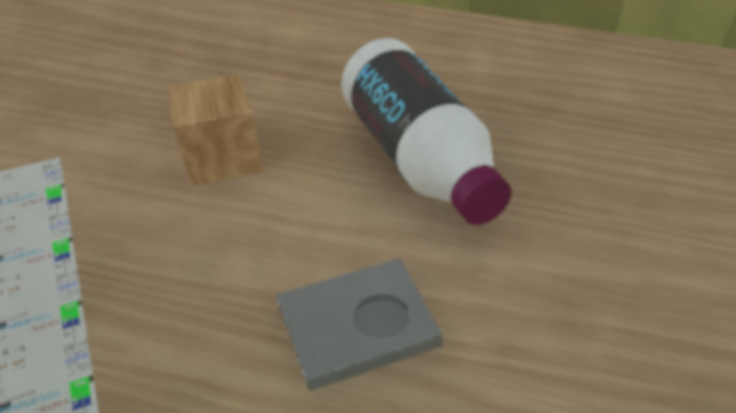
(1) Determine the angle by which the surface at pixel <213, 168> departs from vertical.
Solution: 0°
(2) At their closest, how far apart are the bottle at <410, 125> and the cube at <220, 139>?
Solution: 6cm
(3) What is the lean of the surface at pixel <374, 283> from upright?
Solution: 90°
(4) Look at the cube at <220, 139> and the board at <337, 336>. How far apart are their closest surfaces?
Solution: 11cm
